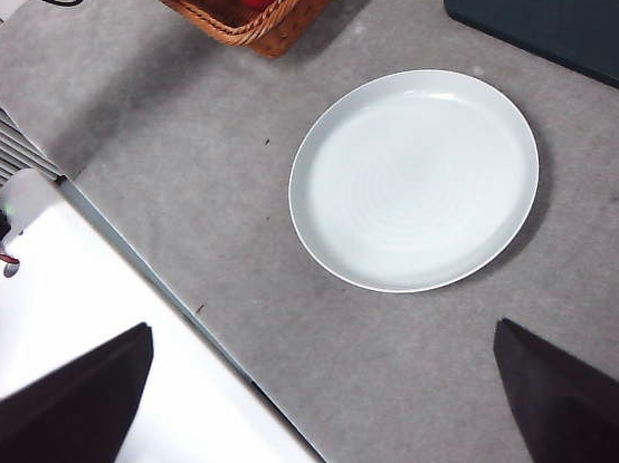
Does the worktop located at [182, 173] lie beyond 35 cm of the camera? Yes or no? yes
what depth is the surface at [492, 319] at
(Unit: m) 0.330 m
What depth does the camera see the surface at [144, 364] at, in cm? 12.1 cm
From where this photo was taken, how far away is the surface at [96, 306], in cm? 45.4 cm
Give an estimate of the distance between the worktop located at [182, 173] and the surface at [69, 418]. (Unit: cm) 40.4 cm
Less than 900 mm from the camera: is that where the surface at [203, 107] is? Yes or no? yes
